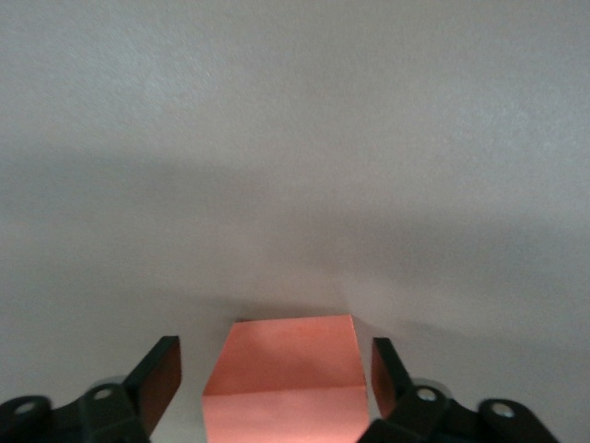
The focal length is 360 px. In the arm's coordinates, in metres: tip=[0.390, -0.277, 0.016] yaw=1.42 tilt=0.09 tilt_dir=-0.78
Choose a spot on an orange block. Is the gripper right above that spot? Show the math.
Orange block: pixel (285, 378)
Where the gripper would land: (275, 360)
Error right in the picture ≈ 0.006 m
Error up in the picture ≈ 0.006 m, ignoring height (the point only appears below the landing spot because of the viewpoint)
Picture right, in the arm's axes = (cos(yaw), sin(yaw)) = (cos(1.42), sin(1.42)) = (0.150, 0.989)
Picture up, in the arm's axes = (-sin(yaw), cos(yaw)) = (-0.989, 0.150)
Move = error right · picture right + error up · picture up = 0.006 · (0.150, 0.989) + 0.006 · (-0.989, 0.150) = (-0.005, 0.007) m
Target = tip + move = (0.390, -0.277) + (-0.005, 0.007) = (0.385, -0.270) m
Length of the move = √((-0.005)² + 0.007²) = 0.009 m
Lined up (within 0.02 m)? 0.009 < 0.02, so yes
